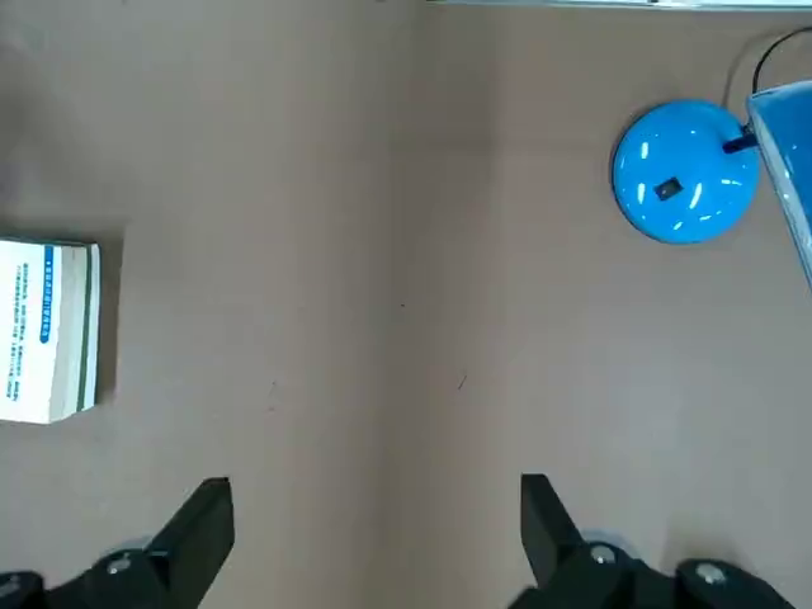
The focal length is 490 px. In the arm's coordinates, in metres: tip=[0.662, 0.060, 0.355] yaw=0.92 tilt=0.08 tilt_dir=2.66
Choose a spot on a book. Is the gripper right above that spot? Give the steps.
Book: pixel (48, 278)
Spot straight below the gripper: (405, 347)
Gap right in the picture ≈ -0.328 m
Gap up in the picture ≈ 0.073 m
Picture right, in the arm's axes = (cos(yaw), sin(yaw)) = (cos(0.92), sin(0.92)) = (0.606, 0.796)
Picture up, in the arm's axes = (-sin(yaw), cos(yaw)) = (-0.796, 0.606)
Move = gap right · picture right + gap up · picture up = -0.328 · (0.606, 0.796) + 0.073 · (-0.796, 0.606) = (-0.257, -0.217) m
Target = tip + move = (0.662, 0.060) + (-0.257, -0.217) = (0.405, -0.157) m
Length of the move = √((-0.257)² + (-0.217)²) = 0.336 m
Lined up (within 0.02 m)? 0.336 ≥ 0.02, so no
